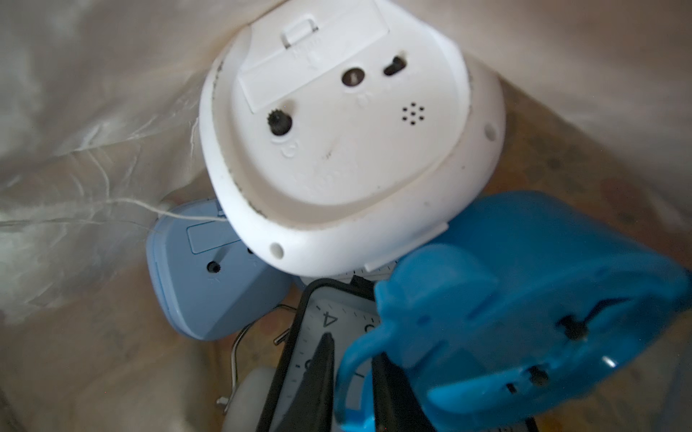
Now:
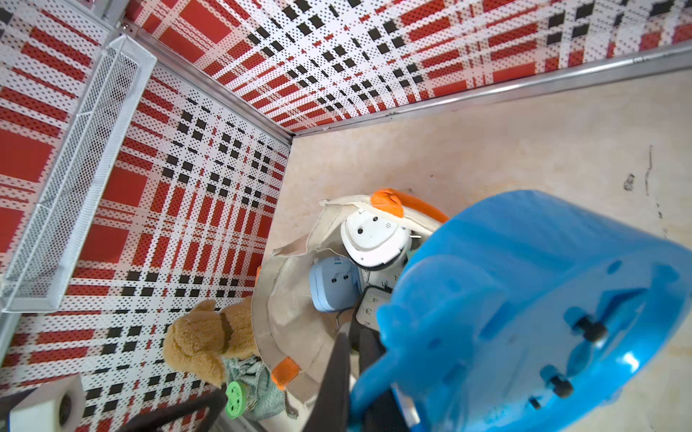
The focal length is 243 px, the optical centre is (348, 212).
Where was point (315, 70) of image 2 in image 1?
out of view
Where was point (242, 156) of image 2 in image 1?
out of view
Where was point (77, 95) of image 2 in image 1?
out of view
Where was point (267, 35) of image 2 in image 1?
out of view
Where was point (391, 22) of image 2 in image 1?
out of view
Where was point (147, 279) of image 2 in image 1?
out of view
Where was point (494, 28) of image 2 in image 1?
out of view
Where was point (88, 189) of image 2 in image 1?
out of view
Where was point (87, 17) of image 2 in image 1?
out of view
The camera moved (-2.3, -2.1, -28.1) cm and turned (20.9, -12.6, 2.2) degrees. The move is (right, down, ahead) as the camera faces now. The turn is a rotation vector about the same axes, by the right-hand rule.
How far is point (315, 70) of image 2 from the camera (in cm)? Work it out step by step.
Same point in image 1: out of view, so can't triangulate
Depth by eye ≈ 54.5 cm
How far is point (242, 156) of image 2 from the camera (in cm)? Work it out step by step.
Same point in image 1: out of view, so can't triangulate
Depth by eye ≈ 72.7 cm
